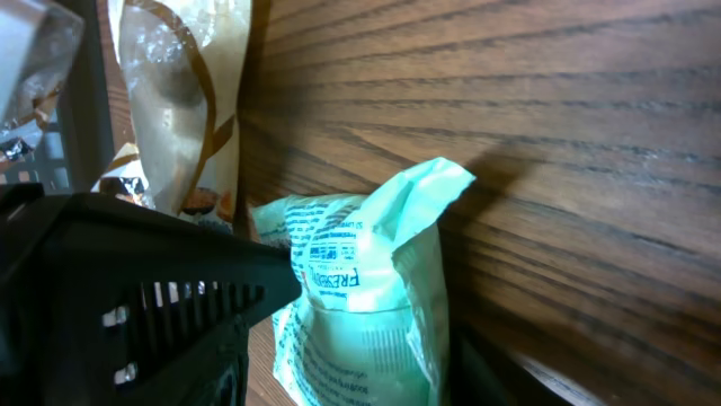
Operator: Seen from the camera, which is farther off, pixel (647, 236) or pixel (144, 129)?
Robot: Pixel (144, 129).
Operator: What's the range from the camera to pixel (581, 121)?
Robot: Approximately 7.7 centimetres.
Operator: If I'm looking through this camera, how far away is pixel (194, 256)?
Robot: Approximately 11.6 centimetres.
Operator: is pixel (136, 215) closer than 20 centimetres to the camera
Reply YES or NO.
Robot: YES.
